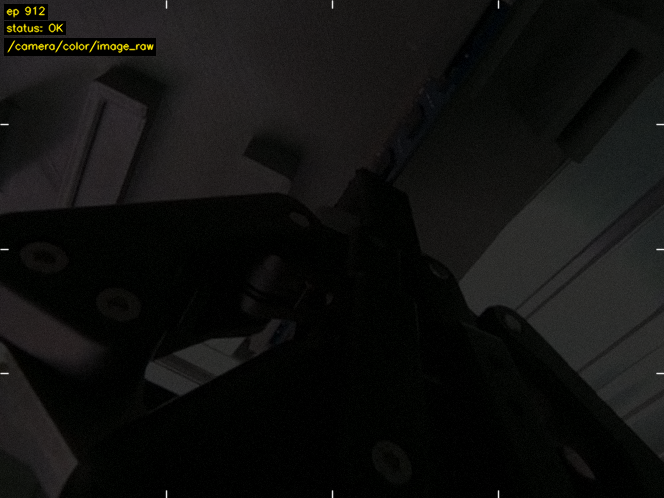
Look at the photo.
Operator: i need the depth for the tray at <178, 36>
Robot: ~152 mm
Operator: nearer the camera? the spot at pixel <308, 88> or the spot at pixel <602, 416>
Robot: the spot at pixel <602, 416>
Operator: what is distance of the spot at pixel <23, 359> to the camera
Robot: ~73 mm
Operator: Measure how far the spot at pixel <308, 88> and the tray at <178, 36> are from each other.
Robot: ~40 mm
